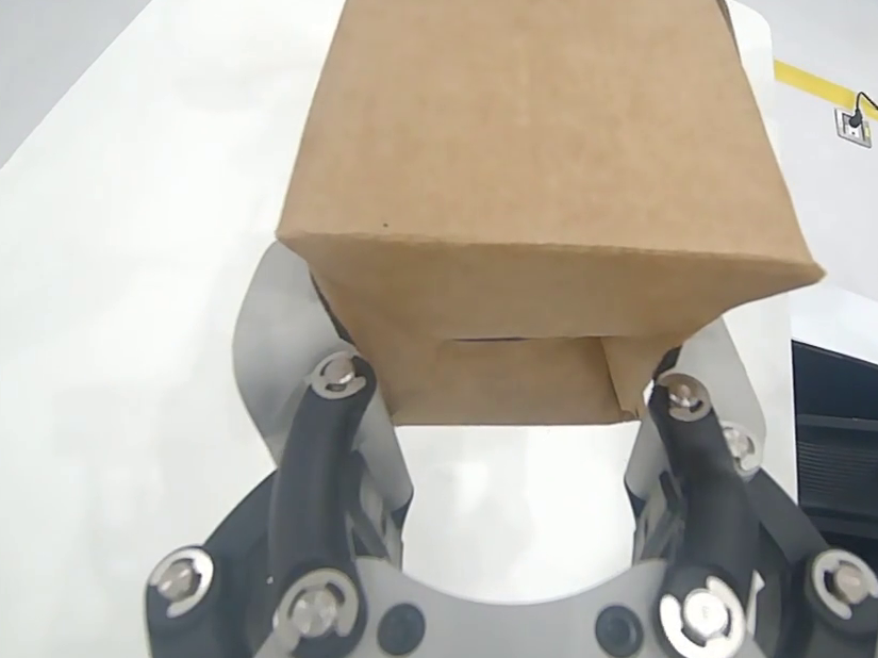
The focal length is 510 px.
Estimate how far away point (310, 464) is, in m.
0.07
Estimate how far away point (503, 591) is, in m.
0.29
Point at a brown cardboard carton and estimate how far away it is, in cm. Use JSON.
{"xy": [539, 181], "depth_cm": 7.4}
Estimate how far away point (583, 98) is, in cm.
8.7
